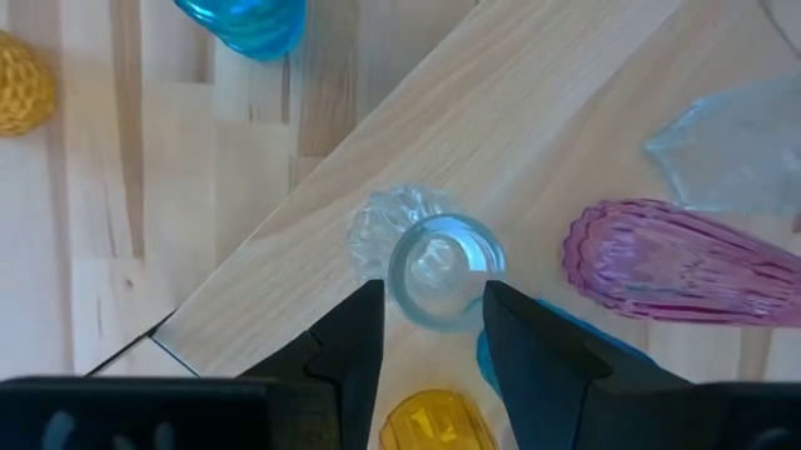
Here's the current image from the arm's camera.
Which way and how far, on each of its three axes, should the hand travel to reach the yellow vase at (x=26, y=76)? 0.219 m to the left, 0.058 m up, 0.141 m forward
How far must the arm move sideways so the gripper is aligned with the pink vase at (x=657, y=261)? 0.112 m to the right
If we only count the gripper's forward direction, how far is the pink vase at (x=657, y=261) from the fingertips? 0.080 m
